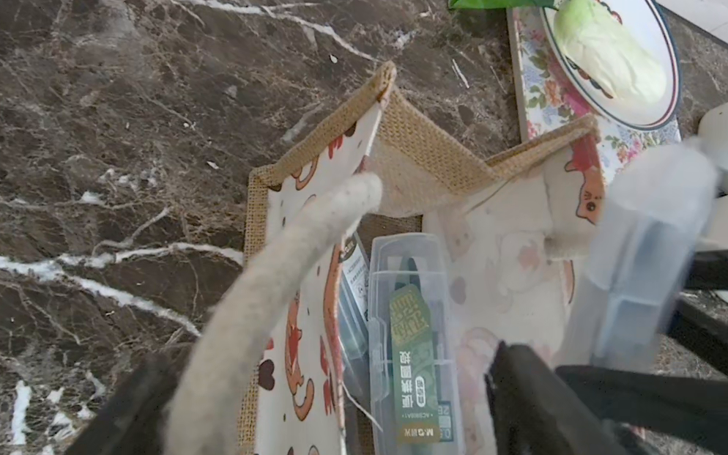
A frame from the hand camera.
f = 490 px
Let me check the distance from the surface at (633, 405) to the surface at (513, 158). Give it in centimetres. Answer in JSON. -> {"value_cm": 13.3}
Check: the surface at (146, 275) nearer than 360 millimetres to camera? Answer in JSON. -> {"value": true}
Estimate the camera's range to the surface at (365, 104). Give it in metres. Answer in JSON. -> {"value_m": 0.182}
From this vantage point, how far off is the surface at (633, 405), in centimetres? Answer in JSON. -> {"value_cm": 12.4}
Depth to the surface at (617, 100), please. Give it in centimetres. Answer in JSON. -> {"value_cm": 46.8}
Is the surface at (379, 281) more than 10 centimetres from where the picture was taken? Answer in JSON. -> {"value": true}
